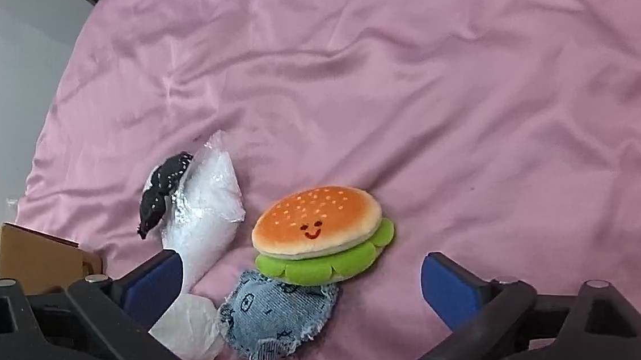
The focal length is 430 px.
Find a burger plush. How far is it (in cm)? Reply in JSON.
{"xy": [317, 236], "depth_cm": 17.5}
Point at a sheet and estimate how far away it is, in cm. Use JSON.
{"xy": [497, 34], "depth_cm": 19.6}
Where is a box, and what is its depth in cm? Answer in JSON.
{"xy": [43, 262], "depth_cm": 27.6}
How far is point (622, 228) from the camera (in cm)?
13.3
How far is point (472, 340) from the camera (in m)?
0.066
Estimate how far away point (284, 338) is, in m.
0.180
